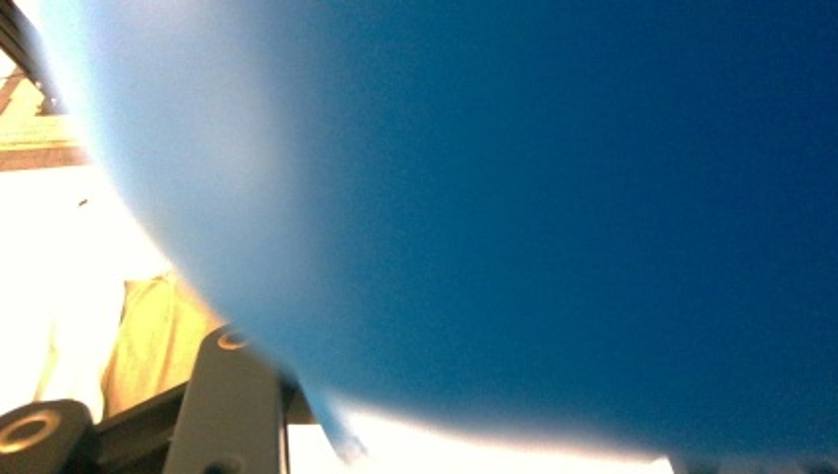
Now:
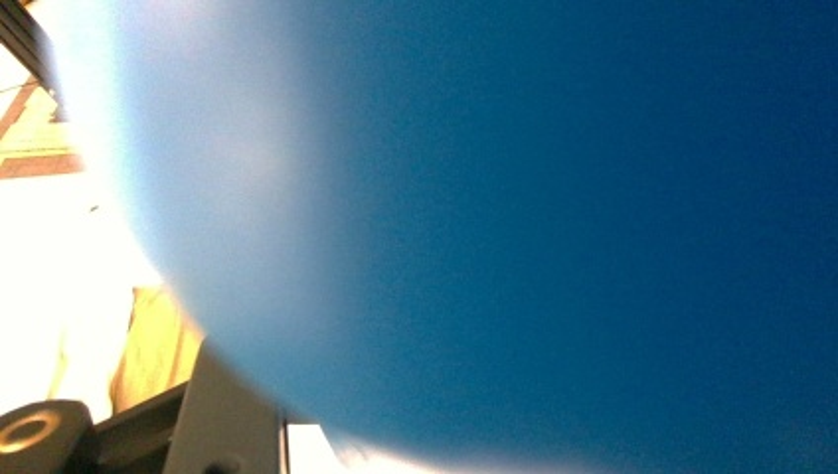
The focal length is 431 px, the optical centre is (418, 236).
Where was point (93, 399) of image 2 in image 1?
[85, 393]
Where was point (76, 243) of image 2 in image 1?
[64, 238]
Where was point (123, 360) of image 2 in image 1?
[115, 354]
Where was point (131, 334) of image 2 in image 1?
[123, 328]
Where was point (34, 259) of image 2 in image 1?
[21, 254]
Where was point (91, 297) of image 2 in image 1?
[82, 290]
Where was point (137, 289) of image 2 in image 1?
[128, 282]
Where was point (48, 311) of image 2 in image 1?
[38, 304]
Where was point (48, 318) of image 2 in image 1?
[38, 312]
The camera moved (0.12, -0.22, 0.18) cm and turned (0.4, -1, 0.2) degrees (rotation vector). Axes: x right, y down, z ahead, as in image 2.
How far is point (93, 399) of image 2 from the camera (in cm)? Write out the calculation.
Match in image 1: (85, 393)
Lens distortion: small
Corrected for the turn = (85, 393) rotated by (-0.4, 1, -0.2) degrees = (97, 395)
Disparity in x = 97 − 93 = 4 px, too small to triangulate
Depth ≈ 30.7 cm
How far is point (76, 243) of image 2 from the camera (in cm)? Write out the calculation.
Match in image 1: (64, 238)
Lens distortion: small
Corrected for the turn = (64, 238) rotated by (-0.4, 1, -0.2) degrees = (76, 242)
Disparity in y = 242 − 243 = -1 px, too small to triangulate
Depth ≈ 107.5 cm
